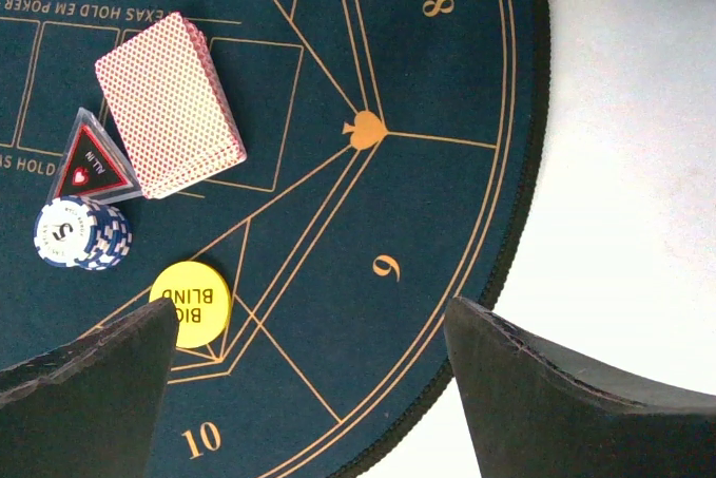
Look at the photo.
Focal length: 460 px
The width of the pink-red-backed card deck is 6.8 cm.
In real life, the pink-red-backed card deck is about 9.7 cm long.
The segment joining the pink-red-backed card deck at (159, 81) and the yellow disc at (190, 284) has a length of 12.1 cm.
